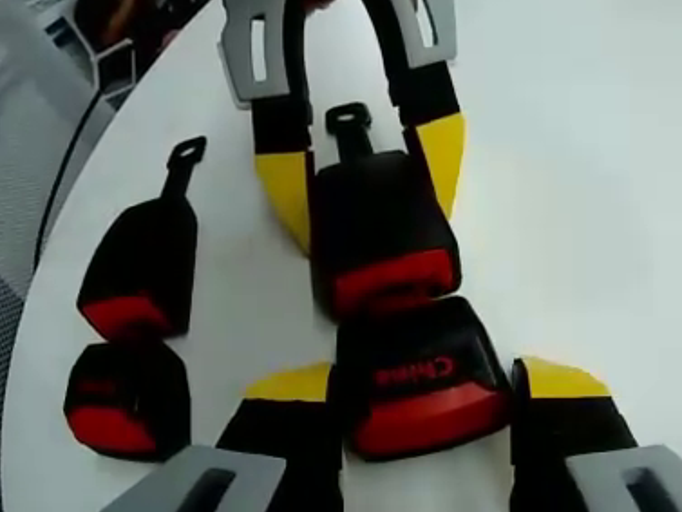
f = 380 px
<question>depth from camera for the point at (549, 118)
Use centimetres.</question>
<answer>19.7 cm</answer>
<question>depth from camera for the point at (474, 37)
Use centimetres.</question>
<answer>28.7 cm</answer>
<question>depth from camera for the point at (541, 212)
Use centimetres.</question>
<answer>15.8 cm</answer>
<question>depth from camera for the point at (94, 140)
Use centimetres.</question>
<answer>31.6 cm</answer>
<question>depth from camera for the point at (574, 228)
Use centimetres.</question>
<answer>14.8 cm</answer>
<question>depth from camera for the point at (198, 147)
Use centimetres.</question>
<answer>24.8 cm</answer>
